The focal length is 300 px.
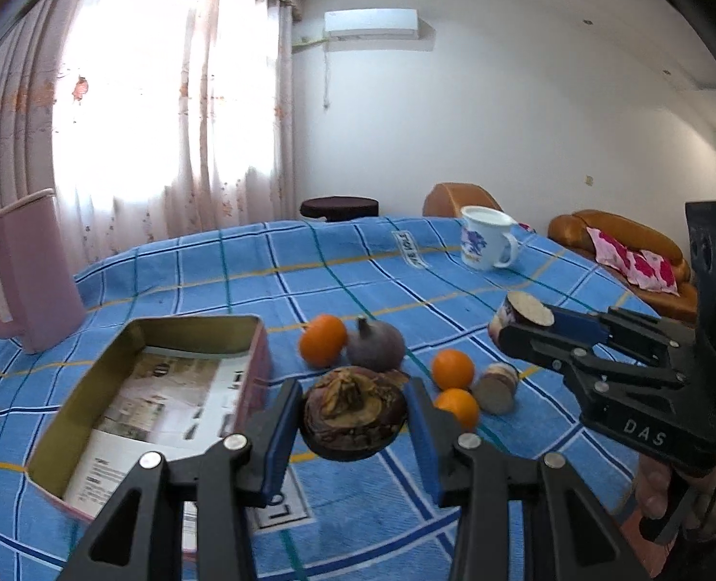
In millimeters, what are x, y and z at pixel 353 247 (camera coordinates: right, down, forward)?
(-8, -71, 487)

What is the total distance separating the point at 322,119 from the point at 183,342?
8.472ft

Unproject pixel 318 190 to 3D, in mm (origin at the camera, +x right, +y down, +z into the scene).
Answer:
(-355, -907, 2549)

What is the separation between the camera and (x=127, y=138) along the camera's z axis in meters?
0.81

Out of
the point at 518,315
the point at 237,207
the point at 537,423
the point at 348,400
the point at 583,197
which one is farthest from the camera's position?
the point at 583,197

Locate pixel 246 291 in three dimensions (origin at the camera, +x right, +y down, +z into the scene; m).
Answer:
(-0.152, 0.001, 0.384)

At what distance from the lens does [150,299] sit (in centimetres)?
35.7

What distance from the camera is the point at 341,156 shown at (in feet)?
7.93

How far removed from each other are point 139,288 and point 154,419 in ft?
0.93

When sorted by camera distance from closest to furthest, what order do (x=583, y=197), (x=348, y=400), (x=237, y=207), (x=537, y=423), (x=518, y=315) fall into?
(x=348, y=400) < (x=518, y=315) < (x=537, y=423) < (x=237, y=207) < (x=583, y=197)

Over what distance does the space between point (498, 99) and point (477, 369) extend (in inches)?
108.37

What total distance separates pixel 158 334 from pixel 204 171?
1.42 m

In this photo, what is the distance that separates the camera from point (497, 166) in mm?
2250

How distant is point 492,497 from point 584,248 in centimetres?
266.5

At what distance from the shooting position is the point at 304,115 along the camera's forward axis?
2280mm

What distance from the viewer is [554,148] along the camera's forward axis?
207.7 cm

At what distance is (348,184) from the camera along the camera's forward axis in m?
2.51

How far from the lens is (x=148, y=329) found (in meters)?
0.24

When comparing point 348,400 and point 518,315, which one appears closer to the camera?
point 348,400

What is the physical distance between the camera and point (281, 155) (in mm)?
2180

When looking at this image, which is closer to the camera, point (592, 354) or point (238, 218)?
point (592, 354)

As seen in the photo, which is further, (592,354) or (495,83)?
(495,83)

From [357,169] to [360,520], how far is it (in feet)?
8.58
